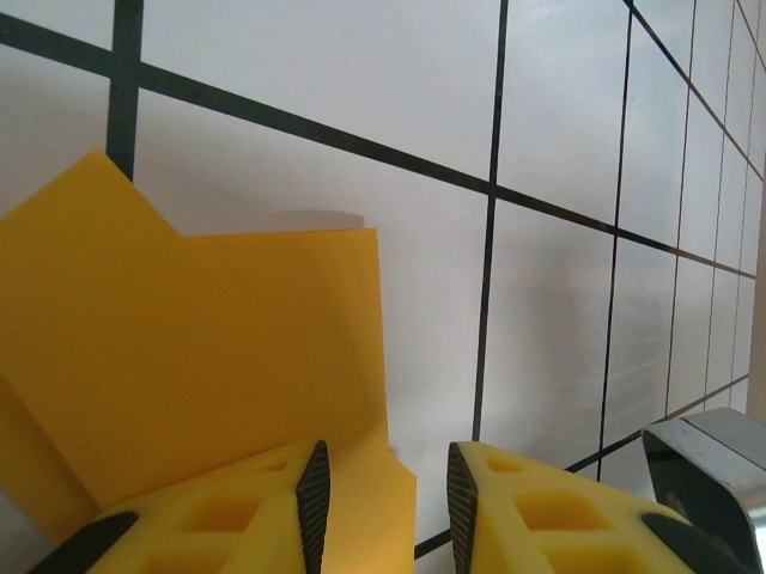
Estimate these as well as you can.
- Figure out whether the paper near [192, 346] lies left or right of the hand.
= left
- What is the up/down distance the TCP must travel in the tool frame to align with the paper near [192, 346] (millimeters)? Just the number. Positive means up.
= +30
